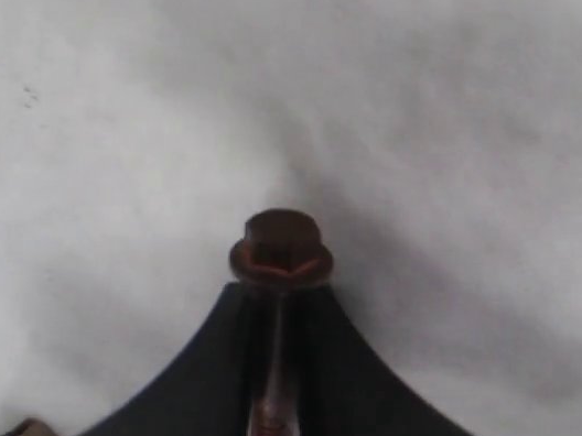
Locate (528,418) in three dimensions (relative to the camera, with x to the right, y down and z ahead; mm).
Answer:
(47, 40, 113)

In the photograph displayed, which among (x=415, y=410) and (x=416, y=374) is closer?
(x=415, y=410)

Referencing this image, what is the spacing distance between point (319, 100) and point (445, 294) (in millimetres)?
50

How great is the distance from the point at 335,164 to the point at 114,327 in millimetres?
76

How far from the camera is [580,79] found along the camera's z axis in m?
0.102

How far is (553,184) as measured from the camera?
10.6 cm

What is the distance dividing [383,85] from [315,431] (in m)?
0.069

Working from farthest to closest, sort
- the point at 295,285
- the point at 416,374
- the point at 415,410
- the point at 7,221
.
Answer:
the point at 7,221
the point at 416,374
the point at 295,285
the point at 415,410

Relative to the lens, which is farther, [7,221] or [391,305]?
[7,221]

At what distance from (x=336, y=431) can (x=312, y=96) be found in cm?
7.4

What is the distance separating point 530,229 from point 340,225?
38 mm

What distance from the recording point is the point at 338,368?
85 millimetres

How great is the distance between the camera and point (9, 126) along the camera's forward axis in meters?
0.155

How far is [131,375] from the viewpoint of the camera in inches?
5.81

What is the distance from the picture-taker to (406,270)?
0.389ft

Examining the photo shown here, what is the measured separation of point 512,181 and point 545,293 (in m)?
0.023

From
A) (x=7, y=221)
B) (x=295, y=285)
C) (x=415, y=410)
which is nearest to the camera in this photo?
(x=415, y=410)

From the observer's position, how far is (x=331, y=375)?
0.083 metres

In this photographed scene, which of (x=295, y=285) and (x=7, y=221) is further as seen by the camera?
(x=7, y=221)

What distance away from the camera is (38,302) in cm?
15.8

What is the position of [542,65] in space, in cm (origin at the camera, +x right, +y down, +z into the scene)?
(4.8, -2.9, 10.4)

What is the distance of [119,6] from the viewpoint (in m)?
0.136

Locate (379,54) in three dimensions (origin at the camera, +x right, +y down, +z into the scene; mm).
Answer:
(19, -35, 114)
